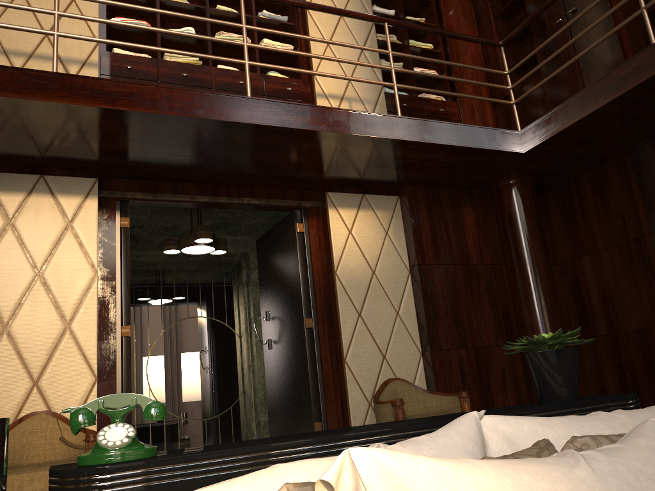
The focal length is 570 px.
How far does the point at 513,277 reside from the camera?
4.06m

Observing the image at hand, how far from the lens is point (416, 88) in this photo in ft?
12.0

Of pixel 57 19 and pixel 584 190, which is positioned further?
pixel 584 190

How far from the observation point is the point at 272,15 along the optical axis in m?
4.46

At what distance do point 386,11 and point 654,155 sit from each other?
249 centimetres

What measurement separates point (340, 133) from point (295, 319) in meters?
1.39

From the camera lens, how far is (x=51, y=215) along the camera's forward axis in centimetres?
322

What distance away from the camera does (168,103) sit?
2.90 m

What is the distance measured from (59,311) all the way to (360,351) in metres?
1.84

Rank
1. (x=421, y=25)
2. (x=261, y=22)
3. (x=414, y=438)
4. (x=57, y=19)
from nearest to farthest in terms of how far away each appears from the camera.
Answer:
(x=414, y=438) → (x=57, y=19) → (x=421, y=25) → (x=261, y=22)

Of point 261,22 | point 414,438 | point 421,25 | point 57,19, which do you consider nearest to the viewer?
point 414,438

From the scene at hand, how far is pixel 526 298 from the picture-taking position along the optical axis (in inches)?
156

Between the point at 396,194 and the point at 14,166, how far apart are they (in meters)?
2.54

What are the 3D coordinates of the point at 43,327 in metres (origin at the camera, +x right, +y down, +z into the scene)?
(-1.53, 0.44, 3.04)

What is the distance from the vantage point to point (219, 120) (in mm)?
2985

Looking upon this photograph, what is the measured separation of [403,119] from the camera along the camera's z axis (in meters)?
3.50

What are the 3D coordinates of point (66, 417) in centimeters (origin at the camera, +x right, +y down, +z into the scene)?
(-137, 90, 297)

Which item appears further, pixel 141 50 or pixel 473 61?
pixel 473 61

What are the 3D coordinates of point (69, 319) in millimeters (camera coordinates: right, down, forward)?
(-1414, 405, 3108)

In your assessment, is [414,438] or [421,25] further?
[421,25]

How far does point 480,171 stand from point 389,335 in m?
1.36

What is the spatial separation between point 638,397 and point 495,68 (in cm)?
395

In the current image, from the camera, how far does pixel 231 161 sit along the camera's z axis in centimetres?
349
